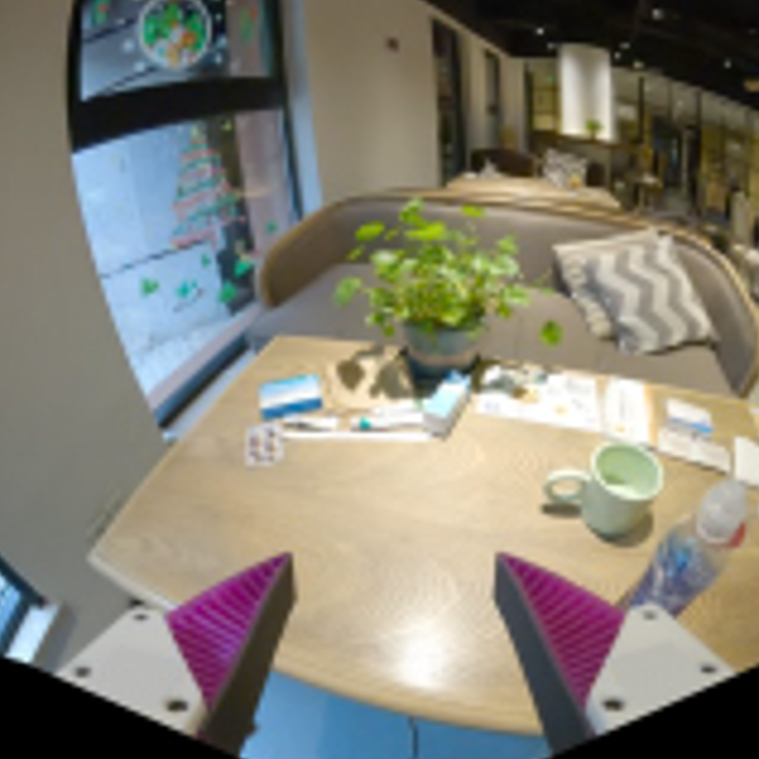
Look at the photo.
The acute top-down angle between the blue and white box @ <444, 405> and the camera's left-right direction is 61°.
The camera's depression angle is 35°.
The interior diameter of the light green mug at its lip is 0.09m.
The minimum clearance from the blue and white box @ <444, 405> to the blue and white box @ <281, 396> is 0.18m.
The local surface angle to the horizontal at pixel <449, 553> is 0°.
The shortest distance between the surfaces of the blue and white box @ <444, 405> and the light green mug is 0.17m.
